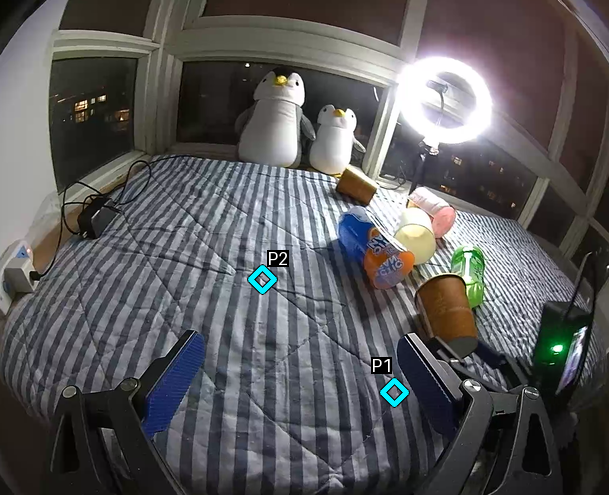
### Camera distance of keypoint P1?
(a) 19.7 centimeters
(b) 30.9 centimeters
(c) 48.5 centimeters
(a) 19.7 centimeters

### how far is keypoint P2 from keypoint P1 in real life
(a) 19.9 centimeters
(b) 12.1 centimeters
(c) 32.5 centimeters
(a) 19.9 centimeters

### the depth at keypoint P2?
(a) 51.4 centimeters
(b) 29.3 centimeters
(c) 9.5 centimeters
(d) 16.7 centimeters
(b) 29.3 centimeters

